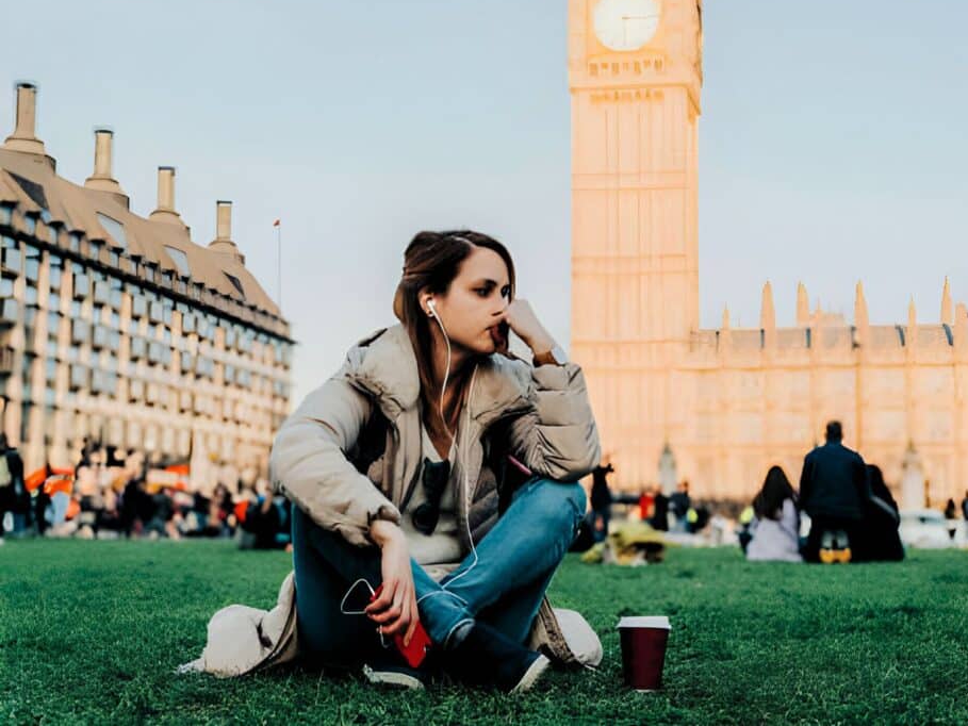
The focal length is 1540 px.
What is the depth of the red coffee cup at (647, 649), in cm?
328.3
